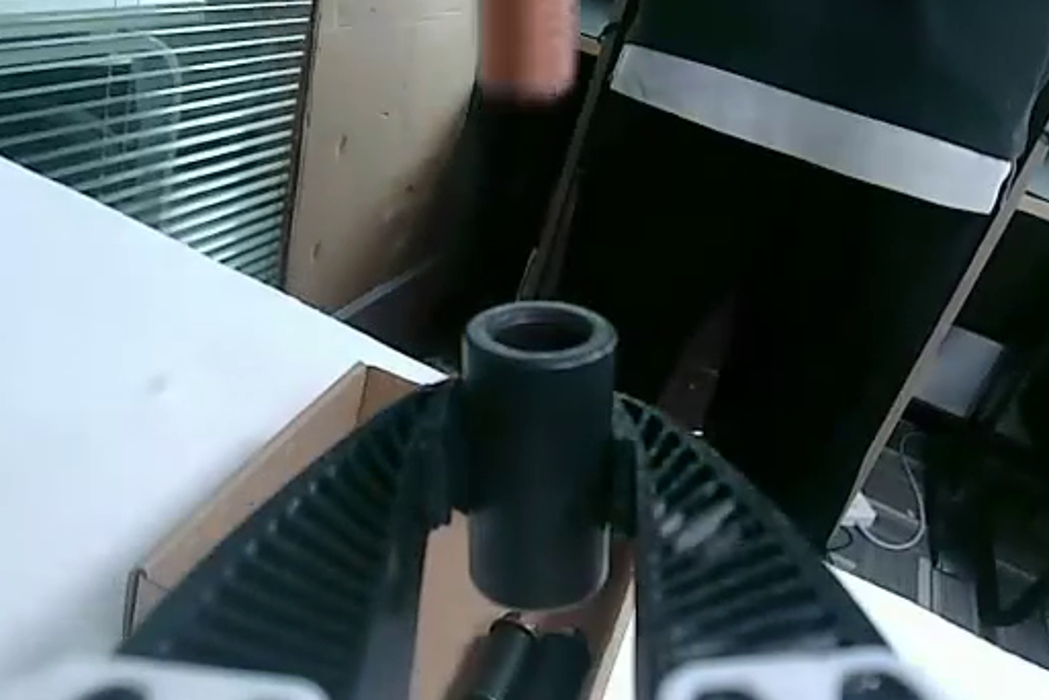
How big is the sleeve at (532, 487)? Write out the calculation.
Physical size: about 4.6 cm
Opposite edges: (530, 611), (536, 302)
Apparent size = sqrt((536 - 530)^2 + (611 - 302)^2) = 309 px
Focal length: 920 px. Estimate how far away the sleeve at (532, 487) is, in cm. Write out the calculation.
Depth = focal length * physical size / apparent size = 920 * 4.6 / 309 = 13.7 cm
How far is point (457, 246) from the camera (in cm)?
182.6
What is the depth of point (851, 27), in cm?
80.7
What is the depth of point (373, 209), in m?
1.44
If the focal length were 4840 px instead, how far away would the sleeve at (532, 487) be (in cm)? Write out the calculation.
Depth = focal length * physical size / apparent size = 4840 * 4.6 / 309 = 72.1 cm
